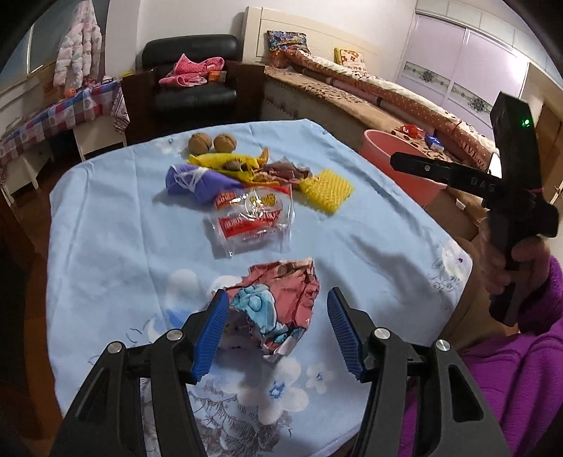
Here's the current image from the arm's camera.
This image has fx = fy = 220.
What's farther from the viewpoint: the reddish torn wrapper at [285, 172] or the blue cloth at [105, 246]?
the reddish torn wrapper

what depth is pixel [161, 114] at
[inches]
about 40.4 in

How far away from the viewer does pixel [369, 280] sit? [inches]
about 8.1 in

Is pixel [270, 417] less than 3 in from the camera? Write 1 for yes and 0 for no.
0

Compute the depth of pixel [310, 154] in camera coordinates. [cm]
about 36.1 cm

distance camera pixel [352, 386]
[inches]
about 5.2 in

